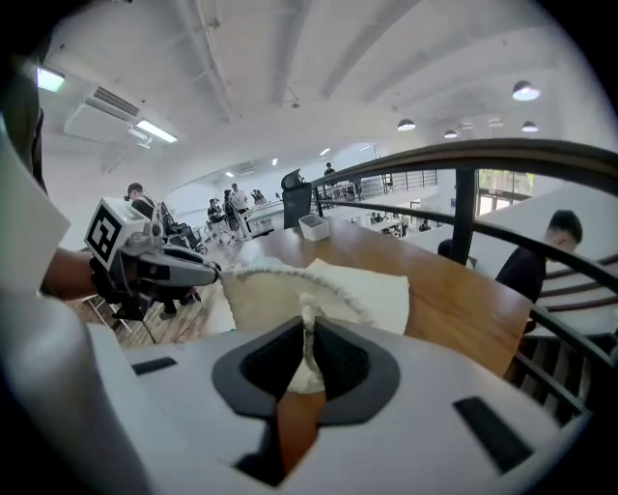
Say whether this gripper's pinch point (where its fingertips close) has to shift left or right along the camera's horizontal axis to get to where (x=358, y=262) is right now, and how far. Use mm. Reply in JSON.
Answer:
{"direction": "right", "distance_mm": 147}

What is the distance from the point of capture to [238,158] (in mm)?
3426

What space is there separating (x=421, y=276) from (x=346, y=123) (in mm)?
5204

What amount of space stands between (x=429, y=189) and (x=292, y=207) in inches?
257.84

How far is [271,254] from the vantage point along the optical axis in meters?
0.587

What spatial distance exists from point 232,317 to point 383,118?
245.38 inches

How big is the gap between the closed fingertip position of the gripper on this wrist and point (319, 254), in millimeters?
388

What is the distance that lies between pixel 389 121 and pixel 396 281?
616.5cm

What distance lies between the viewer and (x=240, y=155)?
3.421 meters

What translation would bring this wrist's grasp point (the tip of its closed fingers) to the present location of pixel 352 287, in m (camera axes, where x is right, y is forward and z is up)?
(0.099, 0.179, -0.035)

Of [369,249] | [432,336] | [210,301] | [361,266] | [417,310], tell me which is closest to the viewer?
[432,336]

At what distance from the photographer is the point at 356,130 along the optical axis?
382.5cm

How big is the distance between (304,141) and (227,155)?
7.247 ft

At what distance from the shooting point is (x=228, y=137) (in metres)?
3.121

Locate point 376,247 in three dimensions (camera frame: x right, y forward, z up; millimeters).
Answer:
(216, 438, -10)

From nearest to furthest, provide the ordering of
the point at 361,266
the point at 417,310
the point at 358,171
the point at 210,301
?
the point at 417,310 → the point at 361,266 → the point at 358,171 → the point at 210,301

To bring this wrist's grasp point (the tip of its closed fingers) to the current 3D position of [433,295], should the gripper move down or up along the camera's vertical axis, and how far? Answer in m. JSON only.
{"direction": "down", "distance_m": 0.043}

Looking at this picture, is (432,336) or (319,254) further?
(319,254)

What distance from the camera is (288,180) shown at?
137.8 cm

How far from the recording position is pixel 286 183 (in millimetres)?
1413

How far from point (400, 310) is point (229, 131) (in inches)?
189.97

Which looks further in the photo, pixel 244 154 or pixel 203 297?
pixel 244 154

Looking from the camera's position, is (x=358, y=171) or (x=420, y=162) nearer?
(x=420, y=162)

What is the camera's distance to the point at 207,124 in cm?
269.2

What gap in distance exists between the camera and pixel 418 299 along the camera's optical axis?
0.732 ft

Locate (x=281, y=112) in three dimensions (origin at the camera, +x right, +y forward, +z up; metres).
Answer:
(-0.741, 3.180, 3.660)

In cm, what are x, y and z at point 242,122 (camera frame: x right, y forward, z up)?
(-176.2, 304.1, 330.2)
